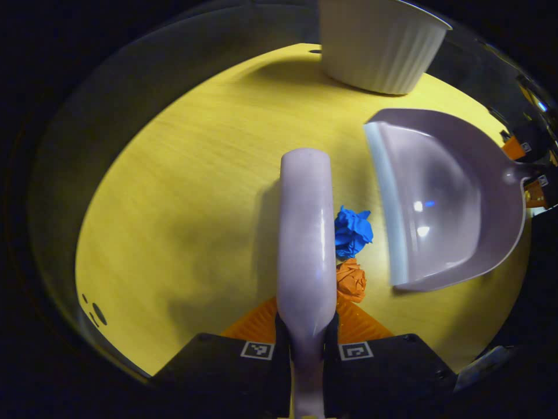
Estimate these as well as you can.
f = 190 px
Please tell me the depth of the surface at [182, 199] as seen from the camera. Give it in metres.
0.187 m.

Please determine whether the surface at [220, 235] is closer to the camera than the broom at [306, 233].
No.

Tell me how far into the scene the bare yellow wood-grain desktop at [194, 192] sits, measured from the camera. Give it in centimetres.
18.8 cm.

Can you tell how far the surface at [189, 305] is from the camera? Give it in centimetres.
14.9 cm.

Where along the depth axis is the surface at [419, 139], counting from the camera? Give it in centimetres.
16.9 cm.

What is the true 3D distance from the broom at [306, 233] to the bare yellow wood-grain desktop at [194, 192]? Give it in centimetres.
13.8 cm.

